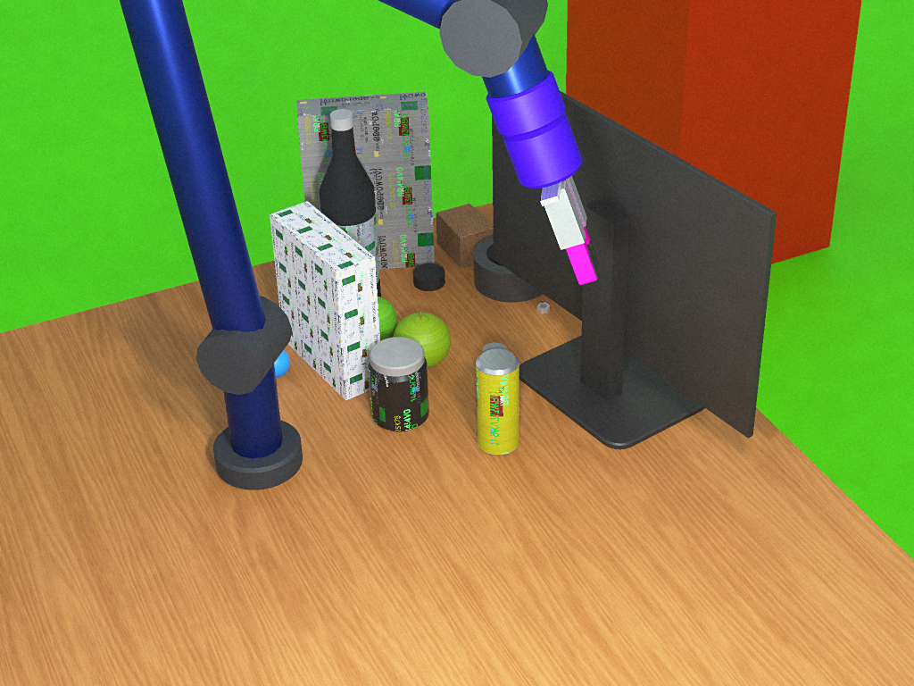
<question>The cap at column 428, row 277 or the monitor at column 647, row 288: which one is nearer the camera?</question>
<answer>The monitor.</answer>
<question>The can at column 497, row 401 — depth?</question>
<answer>1.97 m.</answer>
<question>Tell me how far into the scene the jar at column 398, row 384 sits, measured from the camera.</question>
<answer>2.02 m.</answer>
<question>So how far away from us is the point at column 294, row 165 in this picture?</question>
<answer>4.21 m.</answer>
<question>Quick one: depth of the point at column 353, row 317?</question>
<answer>2.07 m.</answer>
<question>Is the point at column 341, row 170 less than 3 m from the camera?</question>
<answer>Yes.</answer>
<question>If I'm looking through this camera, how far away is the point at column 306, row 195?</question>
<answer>2.30 m.</answer>
